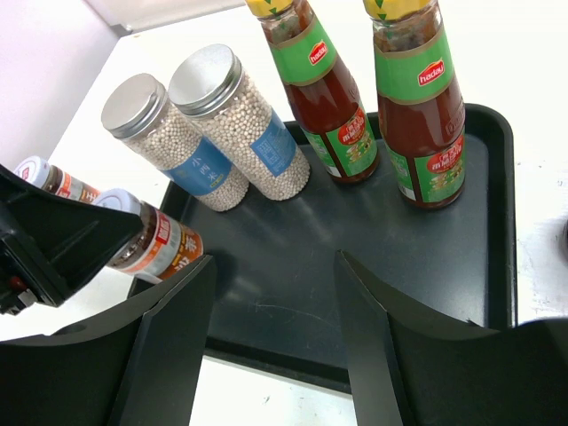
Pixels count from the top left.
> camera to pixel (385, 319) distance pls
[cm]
7.7
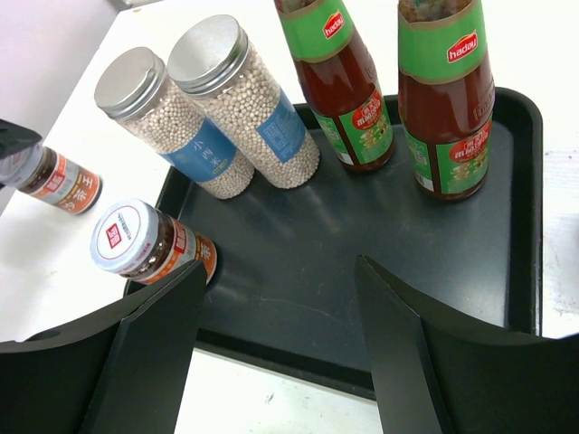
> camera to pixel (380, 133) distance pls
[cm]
27.6
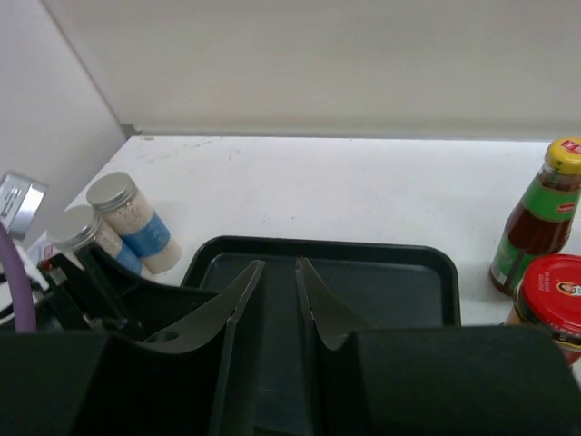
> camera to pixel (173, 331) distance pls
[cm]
7.7
